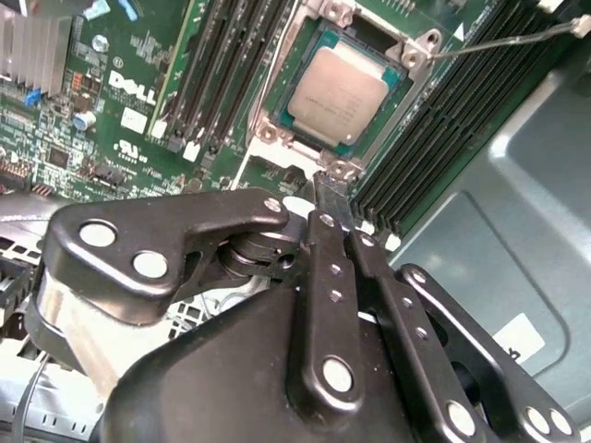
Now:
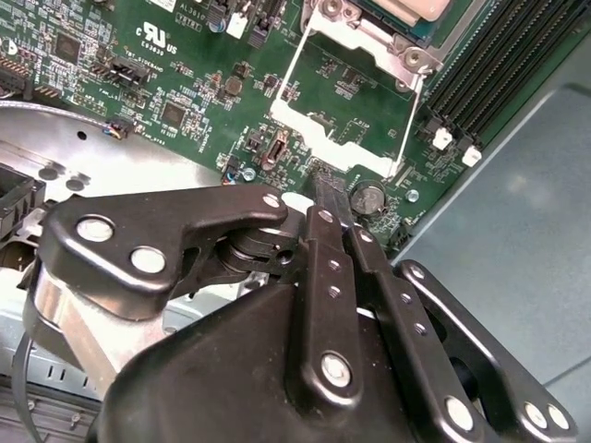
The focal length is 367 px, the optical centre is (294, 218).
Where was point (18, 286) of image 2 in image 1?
[18, 354]
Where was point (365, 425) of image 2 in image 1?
on the gripper
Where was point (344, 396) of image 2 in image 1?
on the gripper
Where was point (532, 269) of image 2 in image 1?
hidden
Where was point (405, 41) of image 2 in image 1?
[332, 154]
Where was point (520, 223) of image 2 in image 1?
hidden
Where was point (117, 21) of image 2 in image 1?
[98, 139]
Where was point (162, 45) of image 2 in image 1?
[135, 156]
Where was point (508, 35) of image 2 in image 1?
[415, 151]
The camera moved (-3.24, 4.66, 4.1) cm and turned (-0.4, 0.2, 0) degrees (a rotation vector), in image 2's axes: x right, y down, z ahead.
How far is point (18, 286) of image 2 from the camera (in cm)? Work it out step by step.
In image 1: (18, 354)
Lens distortion: small
Corrected for the turn = (18, 354) rotated by (0.4, -0.2, 0) degrees = (17, 351)
Parallax in y = 351 − 286 = 65 px
Pixels from centre = 351 − 218 = 133 px
Depth = (focal length × move down − pixels from centre × move ahead) ÷ parallax = (367 × 4.66 − 133 × 4.1) ÷ 65 = (1710.22 − 545.3) ÷ 65 = 1164.92 ÷ 65 = 17.9 cm
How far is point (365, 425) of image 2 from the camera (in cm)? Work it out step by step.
In image 1: it moves with the camera, so can't triangulate
Estimated depth ≈ 6.5 cm
